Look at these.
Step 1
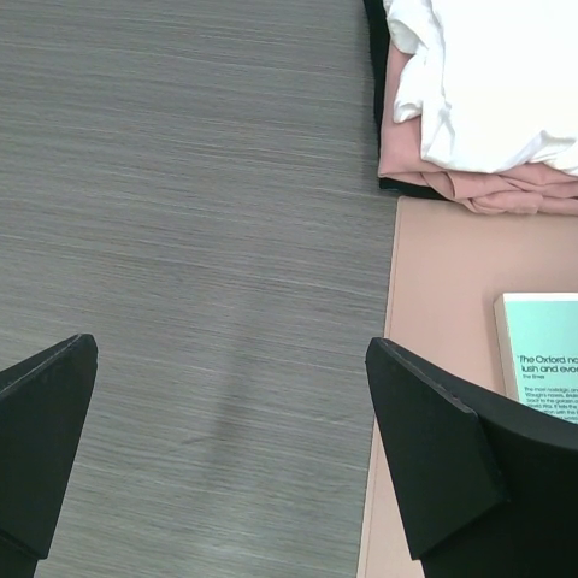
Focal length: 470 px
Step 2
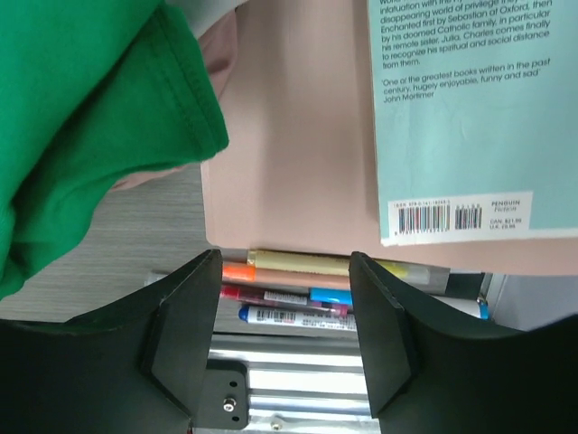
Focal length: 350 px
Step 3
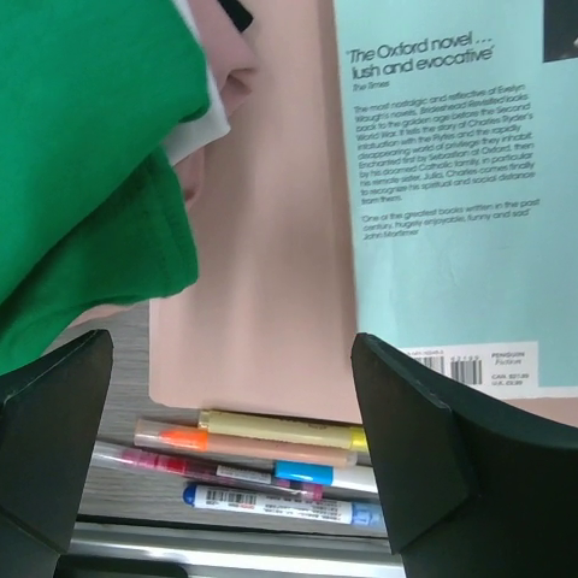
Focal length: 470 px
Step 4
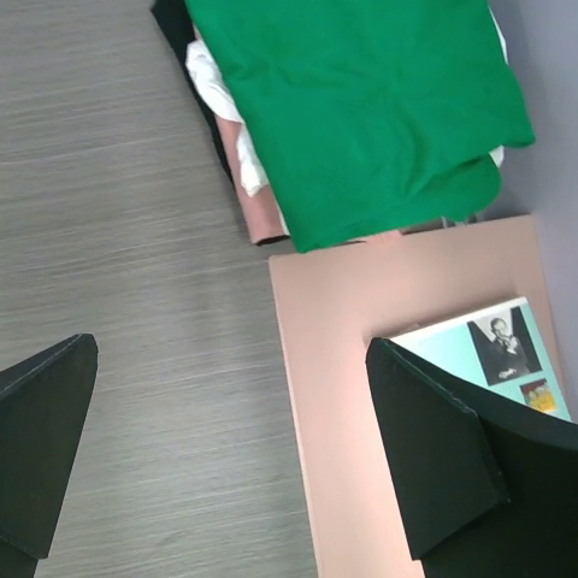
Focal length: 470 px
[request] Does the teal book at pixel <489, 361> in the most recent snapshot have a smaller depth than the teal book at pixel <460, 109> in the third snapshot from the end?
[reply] no
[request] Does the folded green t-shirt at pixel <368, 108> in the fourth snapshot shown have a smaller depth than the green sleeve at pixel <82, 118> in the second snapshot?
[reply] no
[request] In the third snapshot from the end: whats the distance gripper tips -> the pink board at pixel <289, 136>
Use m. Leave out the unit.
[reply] 0.084
